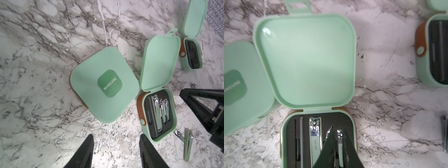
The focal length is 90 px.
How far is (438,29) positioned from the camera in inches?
5.60

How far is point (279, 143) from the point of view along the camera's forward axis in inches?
6.29

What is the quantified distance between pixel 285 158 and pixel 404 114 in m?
0.197

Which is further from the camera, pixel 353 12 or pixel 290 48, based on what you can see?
pixel 353 12

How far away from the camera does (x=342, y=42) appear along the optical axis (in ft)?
0.321

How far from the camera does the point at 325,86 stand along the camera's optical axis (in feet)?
0.383

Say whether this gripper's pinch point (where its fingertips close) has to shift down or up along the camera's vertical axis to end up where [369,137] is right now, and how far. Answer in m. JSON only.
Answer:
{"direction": "down", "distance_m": 0.034}

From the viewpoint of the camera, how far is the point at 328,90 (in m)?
0.121

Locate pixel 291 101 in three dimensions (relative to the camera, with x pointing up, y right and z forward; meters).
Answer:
(-0.022, -0.058, 0.127)

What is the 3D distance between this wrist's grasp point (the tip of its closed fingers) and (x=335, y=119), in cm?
4.8

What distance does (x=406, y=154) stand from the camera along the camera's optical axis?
152mm

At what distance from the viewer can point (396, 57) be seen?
0.531ft

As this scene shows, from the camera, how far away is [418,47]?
0.502 feet

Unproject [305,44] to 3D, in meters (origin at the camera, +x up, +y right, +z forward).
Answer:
(0.038, -0.032, 0.098)

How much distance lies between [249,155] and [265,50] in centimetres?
16.6

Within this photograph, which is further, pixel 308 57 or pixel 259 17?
pixel 259 17

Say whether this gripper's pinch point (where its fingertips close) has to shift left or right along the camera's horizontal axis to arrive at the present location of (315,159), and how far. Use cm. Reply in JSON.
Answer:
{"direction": "left", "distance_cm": 3.4}

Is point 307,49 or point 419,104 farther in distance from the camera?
point 419,104

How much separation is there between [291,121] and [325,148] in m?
0.096

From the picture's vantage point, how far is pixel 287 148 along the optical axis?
145 mm

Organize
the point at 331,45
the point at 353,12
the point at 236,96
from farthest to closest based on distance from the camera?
1. the point at 353,12
2. the point at 236,96
3. the point at 331,45

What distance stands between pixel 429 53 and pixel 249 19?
0.316m

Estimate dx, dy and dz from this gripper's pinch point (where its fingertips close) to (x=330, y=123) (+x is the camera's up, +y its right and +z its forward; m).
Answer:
(-0.007, -0.012, 0.048)

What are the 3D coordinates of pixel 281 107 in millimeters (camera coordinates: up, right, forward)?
(-35, -91, 160)

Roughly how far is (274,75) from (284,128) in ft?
0.251

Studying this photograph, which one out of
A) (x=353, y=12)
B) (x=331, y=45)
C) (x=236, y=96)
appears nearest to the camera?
(x=331, y=45)

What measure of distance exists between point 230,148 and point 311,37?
21.4cm
